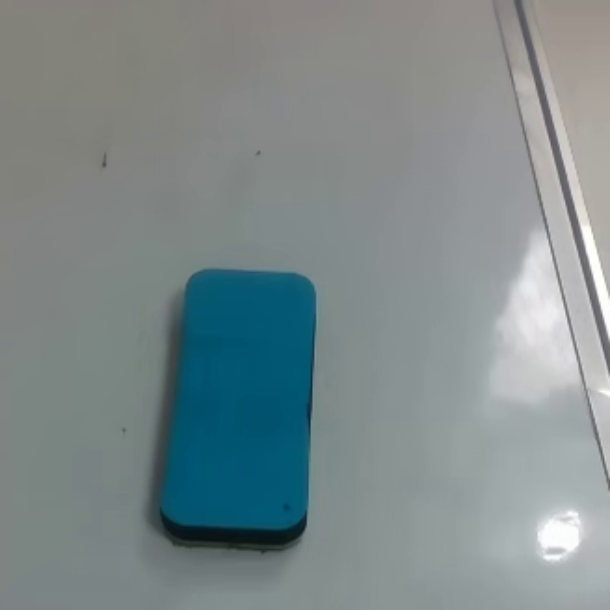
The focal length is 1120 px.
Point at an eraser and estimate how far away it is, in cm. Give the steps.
Location: (237, 410)
Edges: (171, 404), (310, 410)
Size in pixels = sqrt((310 - 171)**2 + (410 - 404)**2) = 139 px
Physical size ~ 5.0 cm
Distance = focal length * physical size / size in pixels = 1120 * 5.0 / 139 = 40.3 cm
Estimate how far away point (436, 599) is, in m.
0.376
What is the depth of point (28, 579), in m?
0.381
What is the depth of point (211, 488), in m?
0.380
